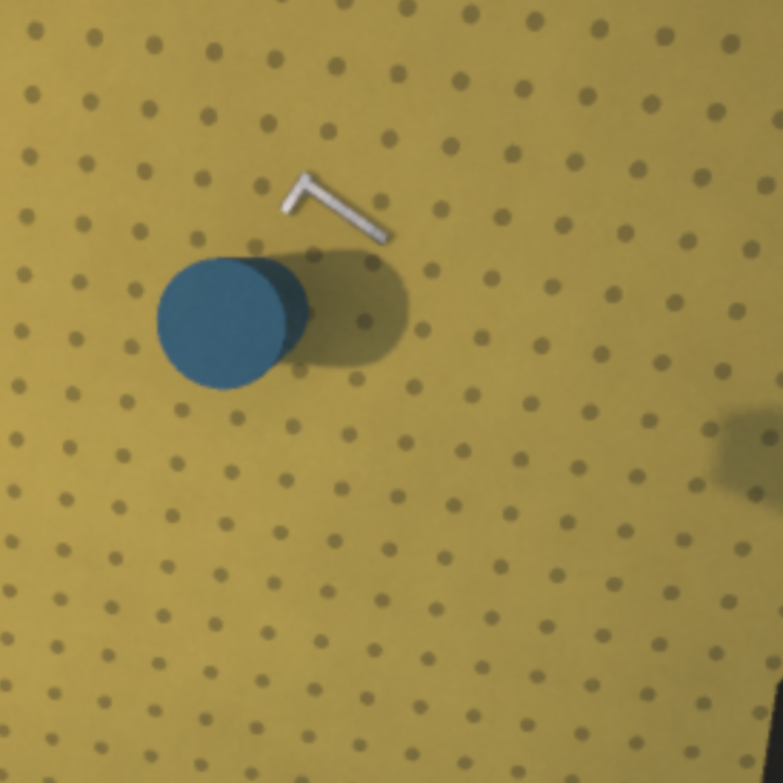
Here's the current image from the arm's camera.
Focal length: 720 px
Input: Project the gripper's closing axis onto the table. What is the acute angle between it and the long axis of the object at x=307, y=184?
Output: 35 deg
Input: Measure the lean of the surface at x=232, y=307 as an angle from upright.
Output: 90 deg
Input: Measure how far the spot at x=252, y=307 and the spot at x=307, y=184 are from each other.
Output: 6.1 centimetres
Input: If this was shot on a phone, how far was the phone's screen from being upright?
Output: 79 deg
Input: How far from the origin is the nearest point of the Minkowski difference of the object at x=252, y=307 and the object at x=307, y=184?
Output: 1.6 centimetres
